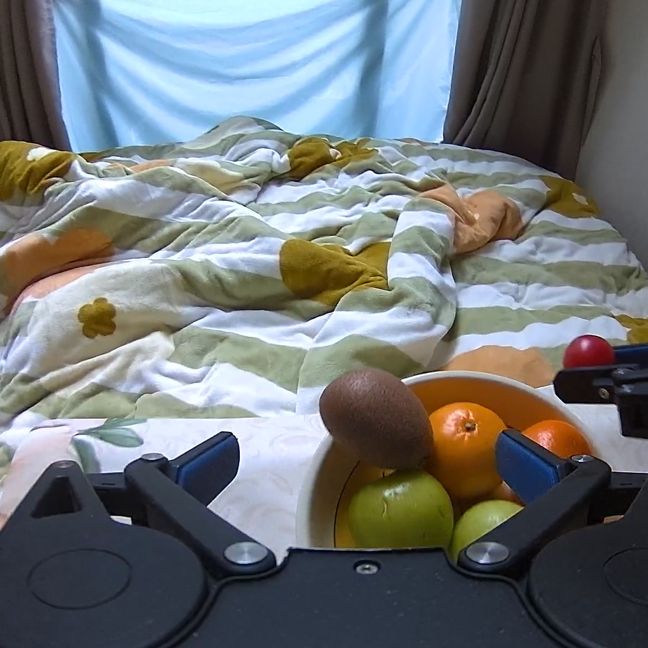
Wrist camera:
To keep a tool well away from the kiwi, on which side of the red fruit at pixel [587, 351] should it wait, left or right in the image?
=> right
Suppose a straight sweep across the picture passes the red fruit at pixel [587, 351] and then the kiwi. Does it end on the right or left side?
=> left
